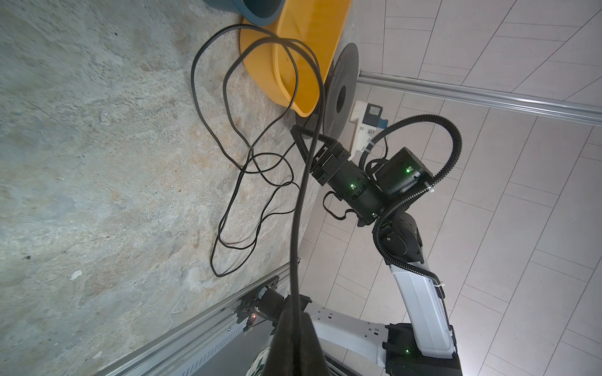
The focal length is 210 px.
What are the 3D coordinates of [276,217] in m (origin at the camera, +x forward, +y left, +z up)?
(0.548, 0.036, -0.043)

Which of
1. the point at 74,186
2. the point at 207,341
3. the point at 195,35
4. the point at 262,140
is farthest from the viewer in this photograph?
the point at 207,341

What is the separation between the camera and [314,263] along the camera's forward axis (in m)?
0.89

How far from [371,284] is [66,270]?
2.766 ft

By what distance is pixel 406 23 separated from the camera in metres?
0.56

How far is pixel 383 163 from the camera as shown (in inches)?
13.79

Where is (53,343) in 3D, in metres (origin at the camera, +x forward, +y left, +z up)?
(0.193, 0.220, -0.124)

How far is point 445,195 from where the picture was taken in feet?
2.39

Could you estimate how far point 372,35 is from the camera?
0.64 metres

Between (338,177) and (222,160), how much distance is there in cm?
18.7

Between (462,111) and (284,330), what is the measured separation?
0.93 m

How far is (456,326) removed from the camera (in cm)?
70.9

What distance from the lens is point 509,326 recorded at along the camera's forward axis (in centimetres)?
65.7

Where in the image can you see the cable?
(294, 228)

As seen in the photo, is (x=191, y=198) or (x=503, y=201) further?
(x=503, y=201)

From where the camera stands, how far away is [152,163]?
0.724 feet

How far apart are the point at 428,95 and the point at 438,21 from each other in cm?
26.9

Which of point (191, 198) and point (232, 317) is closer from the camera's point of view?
point (191, 198)
